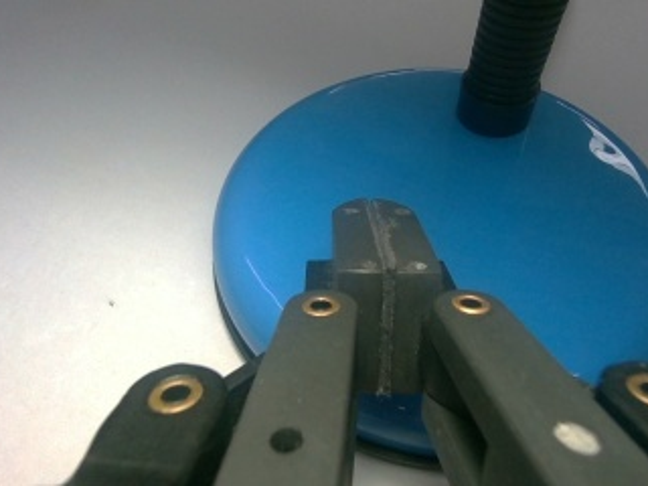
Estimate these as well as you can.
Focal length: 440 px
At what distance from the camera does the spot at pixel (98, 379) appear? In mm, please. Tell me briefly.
The distance between the lens and the spot at pixel (98, 379) is 125 millimetres.
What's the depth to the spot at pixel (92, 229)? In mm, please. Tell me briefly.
The spot at pixel (92, 229) sits 158 millimetres from the camera.
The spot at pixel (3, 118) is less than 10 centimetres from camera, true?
No
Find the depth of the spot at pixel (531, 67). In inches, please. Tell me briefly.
Seen from the camera, the spot at pixel (531, 67) lies at a depth of 4.9 inches.
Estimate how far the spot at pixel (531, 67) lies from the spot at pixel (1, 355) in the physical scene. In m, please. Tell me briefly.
The spot at pixel (1, 355) and the spot at pixel (531, 67) are 0.176 metres apart.
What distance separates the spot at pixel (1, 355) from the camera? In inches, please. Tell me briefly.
The spot at pixel (1, 355) appears at a camera distance of 5.1 inches.
